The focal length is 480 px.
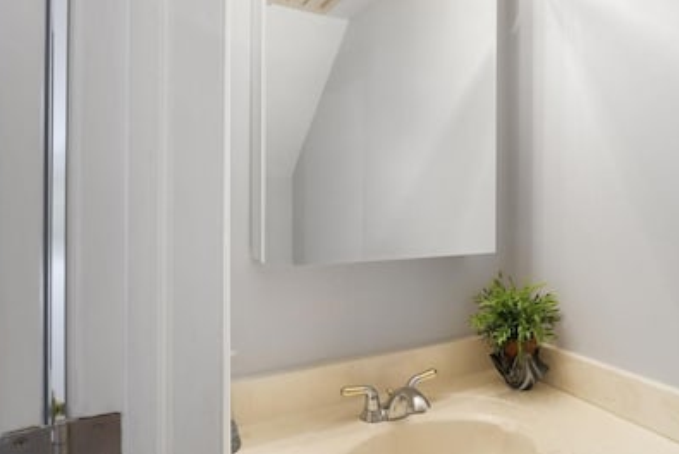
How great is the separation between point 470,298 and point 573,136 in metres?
0.49

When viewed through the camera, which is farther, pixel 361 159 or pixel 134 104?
pixel 361 159

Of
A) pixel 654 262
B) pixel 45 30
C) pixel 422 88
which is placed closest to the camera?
pixel 45 30

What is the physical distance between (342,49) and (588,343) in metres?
0.89

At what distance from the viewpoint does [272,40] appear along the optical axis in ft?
3.25

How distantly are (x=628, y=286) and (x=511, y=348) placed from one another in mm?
305

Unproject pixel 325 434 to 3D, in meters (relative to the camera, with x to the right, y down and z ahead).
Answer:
(-0.02, 0.42, 1.02)

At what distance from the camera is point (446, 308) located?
1274mm

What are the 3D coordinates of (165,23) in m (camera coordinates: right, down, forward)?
(-0.16, -0.19, 0.45)

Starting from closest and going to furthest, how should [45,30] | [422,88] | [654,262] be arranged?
[45,30]
[654,262]
[422,88]

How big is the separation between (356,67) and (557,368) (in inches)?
34.8

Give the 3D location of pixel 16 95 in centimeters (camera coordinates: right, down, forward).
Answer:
(-27, -11, 42)

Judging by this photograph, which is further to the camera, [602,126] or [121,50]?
[602,126]

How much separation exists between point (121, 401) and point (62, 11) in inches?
13.9

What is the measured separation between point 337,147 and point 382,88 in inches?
7.3

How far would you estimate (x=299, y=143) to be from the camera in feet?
3.37

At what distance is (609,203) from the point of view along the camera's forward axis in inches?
41.4

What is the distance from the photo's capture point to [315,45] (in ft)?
3.39

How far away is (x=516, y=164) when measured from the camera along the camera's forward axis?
1307mm

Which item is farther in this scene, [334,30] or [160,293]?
[334,30]

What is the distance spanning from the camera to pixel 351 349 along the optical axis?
117cm

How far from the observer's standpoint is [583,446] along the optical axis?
92 cm

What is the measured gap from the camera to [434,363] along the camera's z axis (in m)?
1.23
